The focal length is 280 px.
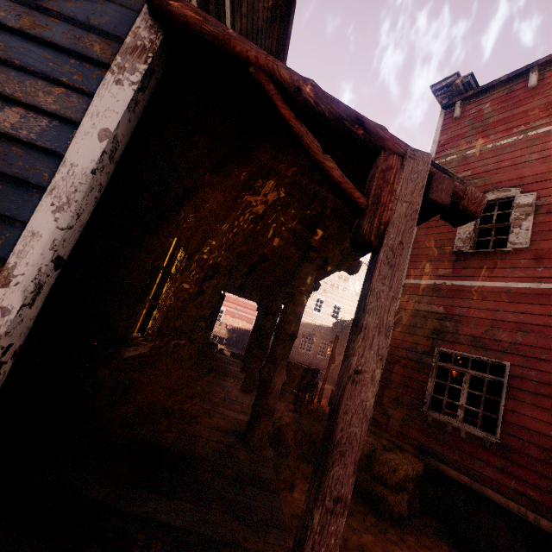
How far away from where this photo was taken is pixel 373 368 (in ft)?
4.59

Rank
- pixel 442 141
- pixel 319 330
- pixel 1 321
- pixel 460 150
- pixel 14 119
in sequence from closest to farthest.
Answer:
pixel 1 321 → pixel 14 119 → pixel 460 150 → pixel 442 141 → pixel 319 330

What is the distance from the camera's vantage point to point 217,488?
2.34m

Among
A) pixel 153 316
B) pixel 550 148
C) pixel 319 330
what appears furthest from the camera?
pixel 319 330

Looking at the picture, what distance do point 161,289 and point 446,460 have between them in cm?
652

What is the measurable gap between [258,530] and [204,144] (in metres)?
3.69

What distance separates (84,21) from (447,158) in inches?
373

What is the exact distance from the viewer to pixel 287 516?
404cm

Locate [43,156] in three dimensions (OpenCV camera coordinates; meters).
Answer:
(-1.31, -0.67, 1.55)

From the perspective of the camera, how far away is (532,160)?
6.59 m

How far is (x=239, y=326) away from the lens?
1085 inches

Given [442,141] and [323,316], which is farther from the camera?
[323,316]

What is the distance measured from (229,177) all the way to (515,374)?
641 cm

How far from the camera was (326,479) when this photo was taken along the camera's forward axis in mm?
1306

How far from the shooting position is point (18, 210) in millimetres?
1477

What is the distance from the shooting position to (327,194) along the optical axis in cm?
271

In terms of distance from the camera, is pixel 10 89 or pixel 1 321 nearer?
pixel 1 321

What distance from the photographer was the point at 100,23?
172 centimetres

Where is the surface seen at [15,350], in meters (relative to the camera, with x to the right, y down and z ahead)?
(-1.38, 0.40, 1.46)

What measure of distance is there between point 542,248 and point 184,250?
7.15m

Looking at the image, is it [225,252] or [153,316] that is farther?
[225,252]

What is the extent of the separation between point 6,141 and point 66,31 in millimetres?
796

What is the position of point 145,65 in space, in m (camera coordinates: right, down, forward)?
(-0.81, -1.30, 1.71)
